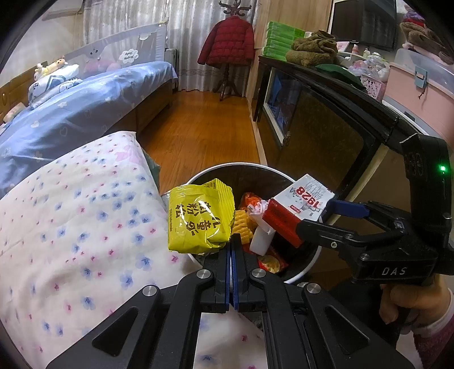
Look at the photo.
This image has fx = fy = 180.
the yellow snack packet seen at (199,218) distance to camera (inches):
4
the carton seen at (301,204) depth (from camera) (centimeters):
16
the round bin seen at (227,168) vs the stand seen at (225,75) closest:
round bin
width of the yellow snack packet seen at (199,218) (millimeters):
43
